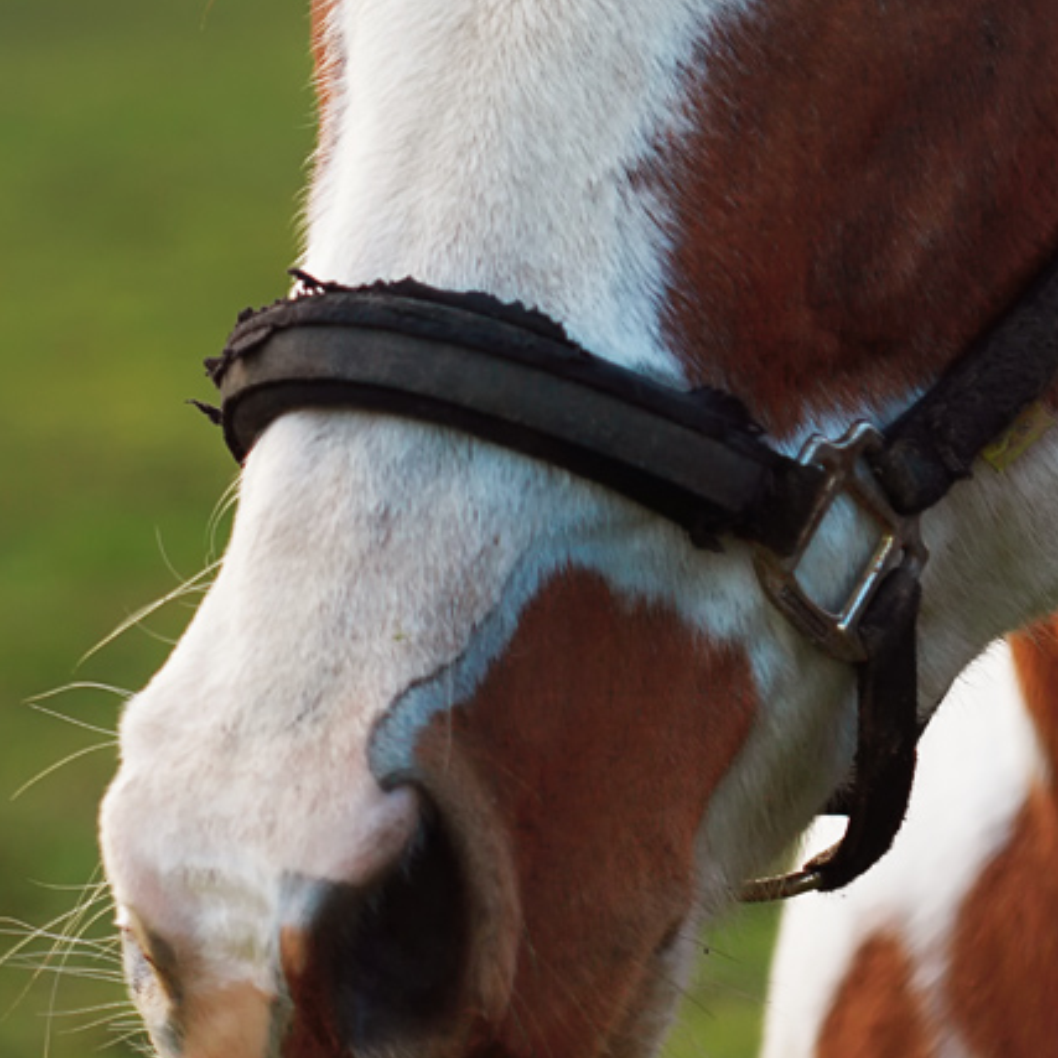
Does a 20mm opening suffice to grasp the metal buckle at pixel column 868, row 576 across its width? Yes or no?
no

How far does the horse lie from the point of view of this shot? Tell me briefly.
The depth is 891mm.

depth from camera for the metal buckle at pixel column 868, row 576
Tell me briefly.
The camera is 924mm from the metal buckle at pixel column 868, row 576.

Length of the straight line joining the horse at pixel column 801, row 258 and the metal buckle at pixel column 868, row 576? Tell me briefly.
Somewhere around 103mm.

